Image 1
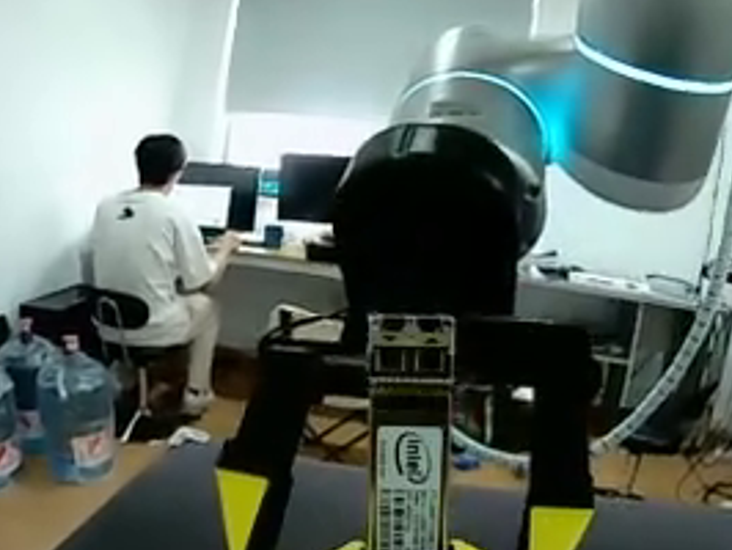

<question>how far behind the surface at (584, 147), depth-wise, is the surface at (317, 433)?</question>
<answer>1.95 m</answer>
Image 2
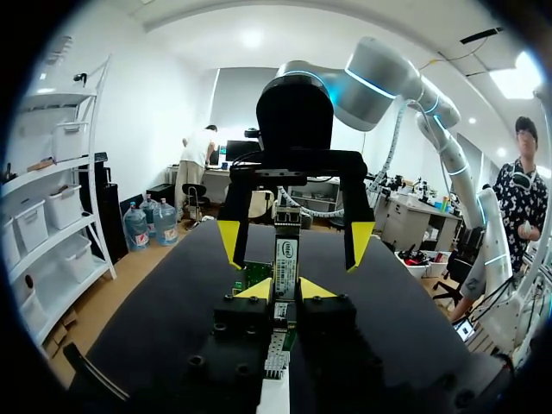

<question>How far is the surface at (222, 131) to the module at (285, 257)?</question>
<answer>3.22 m</answer>
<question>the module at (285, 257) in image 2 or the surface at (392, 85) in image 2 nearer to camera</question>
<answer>the module at (285, 257) in image 2</answer>
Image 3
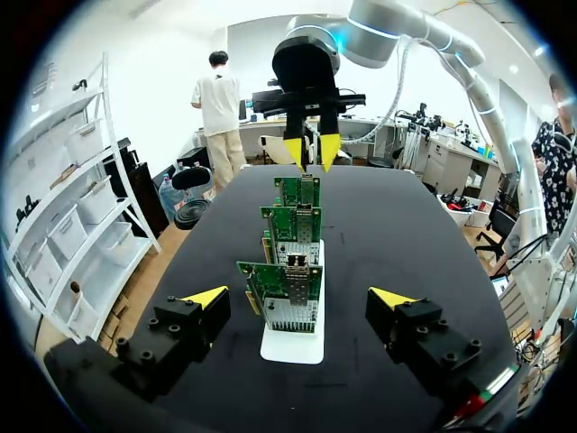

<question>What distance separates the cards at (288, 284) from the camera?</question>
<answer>0.13 m</answer>
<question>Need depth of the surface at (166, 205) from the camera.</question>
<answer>1.66 m</answer>
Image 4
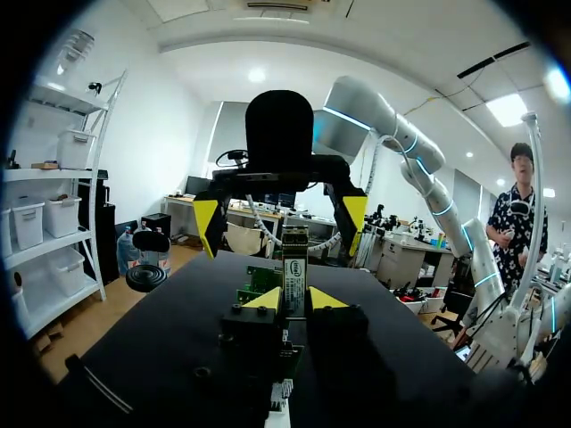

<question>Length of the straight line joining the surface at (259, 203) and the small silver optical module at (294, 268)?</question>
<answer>2.89 m</answer>
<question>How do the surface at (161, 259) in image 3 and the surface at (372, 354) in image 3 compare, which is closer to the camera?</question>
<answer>the surface at (372, 354) in image 3</answer>
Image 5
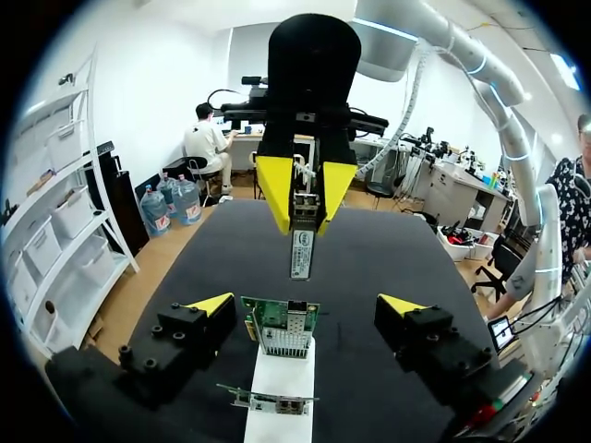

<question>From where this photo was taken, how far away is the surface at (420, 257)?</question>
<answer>0.43 m</answer>
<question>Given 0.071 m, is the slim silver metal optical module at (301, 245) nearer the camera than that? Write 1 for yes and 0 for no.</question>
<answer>0</answer>
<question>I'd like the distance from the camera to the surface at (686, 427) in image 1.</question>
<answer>1.61 m</answer>
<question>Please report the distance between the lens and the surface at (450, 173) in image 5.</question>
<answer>1.43 m</answer>
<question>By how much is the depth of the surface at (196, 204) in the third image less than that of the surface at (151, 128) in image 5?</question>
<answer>0.25 m</answer>
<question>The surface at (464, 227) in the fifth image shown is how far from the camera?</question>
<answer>1.59 m</answer>
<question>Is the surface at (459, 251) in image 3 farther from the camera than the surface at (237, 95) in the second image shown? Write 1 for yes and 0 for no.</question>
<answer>0</answer>
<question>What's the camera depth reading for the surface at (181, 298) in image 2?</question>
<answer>0.27 m</answer>
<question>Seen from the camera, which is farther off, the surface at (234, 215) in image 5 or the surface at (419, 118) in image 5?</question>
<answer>the surface at (419, 118) in image 5</answer>
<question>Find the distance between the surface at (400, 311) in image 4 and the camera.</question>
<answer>0.43 m</answer>
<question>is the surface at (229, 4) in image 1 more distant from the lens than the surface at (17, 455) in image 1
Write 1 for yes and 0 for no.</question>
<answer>1</answer>
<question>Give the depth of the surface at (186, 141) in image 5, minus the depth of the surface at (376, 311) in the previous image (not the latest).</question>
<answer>1.22 m</answer>
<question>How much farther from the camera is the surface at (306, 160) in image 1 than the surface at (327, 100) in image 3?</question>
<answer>2.69 m</answer>
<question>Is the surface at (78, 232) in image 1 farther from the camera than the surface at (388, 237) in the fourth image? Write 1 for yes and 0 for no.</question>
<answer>1</answer>
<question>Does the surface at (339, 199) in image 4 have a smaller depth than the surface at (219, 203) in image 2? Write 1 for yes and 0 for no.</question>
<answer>1</answer>
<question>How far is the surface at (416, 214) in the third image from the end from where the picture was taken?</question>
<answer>0.43 m</answer>
